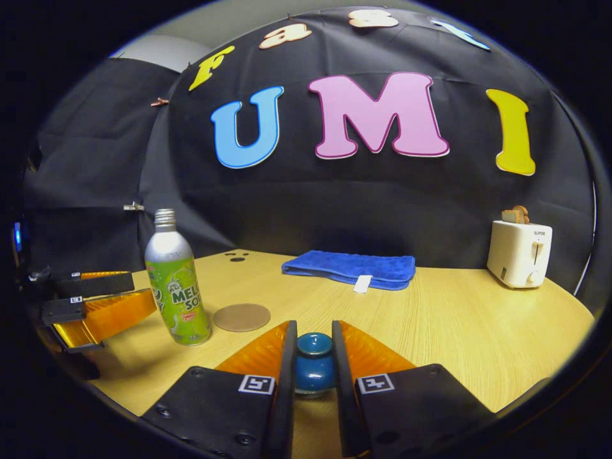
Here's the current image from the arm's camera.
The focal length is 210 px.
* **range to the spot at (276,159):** 0.65 meters
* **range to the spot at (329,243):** 0.66 meters
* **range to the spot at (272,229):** 0.75 meters
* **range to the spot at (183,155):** 0.87 meters
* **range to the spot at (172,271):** 0.18 meters
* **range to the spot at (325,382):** 0.08 meters
